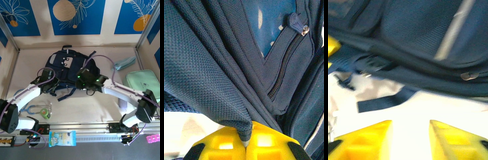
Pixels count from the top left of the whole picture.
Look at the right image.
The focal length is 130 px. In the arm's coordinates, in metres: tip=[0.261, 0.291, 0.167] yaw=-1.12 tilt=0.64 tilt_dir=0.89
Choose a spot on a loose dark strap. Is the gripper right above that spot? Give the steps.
Loose dark strap: at (386, 100)
Going straight down, the gripper lands at: (436, 106)
Gap right in the image ≈ -0.095 m
Gap up in the image ≈ 0.010 m
Image right, in the arm's axes = (cos(yaw), sin(yaw)) = (cos(-1.12), sin(-1.12)) = (0.436, -0.900)
Image up, in the arm's axes = (-sin(yaw), cos(yaw)) = (0.900, 0.436)
Move = gap right * image right + gap up * image up = -0.095 * (0.436, -0.900) + 0.010 * (0.900, 0.436) = (-0.032, 0.090) m
New position = tip + move = (0.261, 0.291) + (-0.032, 0.090) = (0.229, 0.381) m
Length of the move = sqrt((-0.032)^2 + 0.090^2) = 0.096 m
Lined up (within 0.02 m)? 0.096 >= 0.02, so no
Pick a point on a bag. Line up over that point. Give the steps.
Bag: at (420, 33)
Going straight down, the gripper lands at: (436, 106)
Gap right in the image ≈ -0.009 m
Gap up in the image ≈ 0.101 m
Image right, in the arm's axes = (cos(yaw), sin(yaw)) = (cos(-1.12), sin(-1.12)) = (0.436, -0.900)
Image up, in the arm's axes = (-sin(yaw), cos(yaw)) = (0.900, 0.436)
Move = gap right * image right + gap up * image up = -0.009 * (0.436, -0.900) + 0.101 * (0.900, 0.436) = (0.087, 0.052) m
New position = tip + move = (0.261, 0.291) + (0.087, 0.052) = (0.348, 0.343) m
Length of the move = sqrt(0.087^2 + 0.052^2) = 0.101 m
Lined up to begin with (within 0.02 m)? 0.101 >= 0.02, so no
